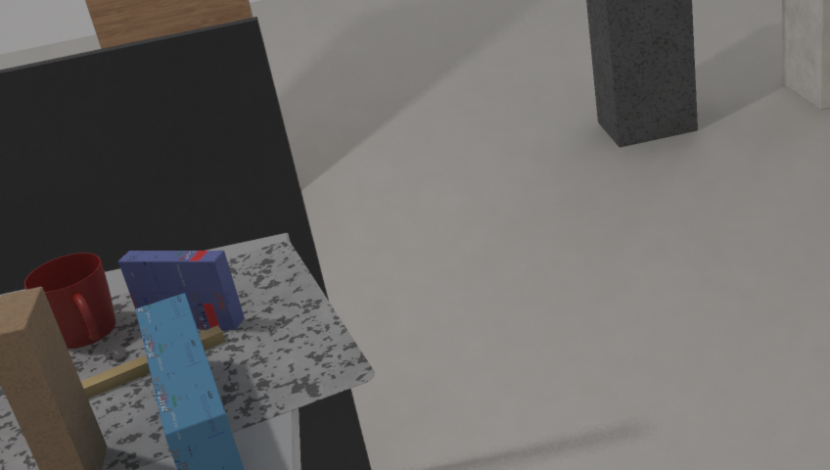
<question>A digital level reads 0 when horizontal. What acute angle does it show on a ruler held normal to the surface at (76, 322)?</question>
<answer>6°</answer>
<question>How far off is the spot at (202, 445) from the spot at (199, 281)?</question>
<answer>286 millimeters</answer>
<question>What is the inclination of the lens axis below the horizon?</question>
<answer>27°</answer>
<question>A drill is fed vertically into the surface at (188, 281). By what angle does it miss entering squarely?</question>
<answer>90°</answer>
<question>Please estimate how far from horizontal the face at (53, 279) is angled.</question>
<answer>87°</answer>
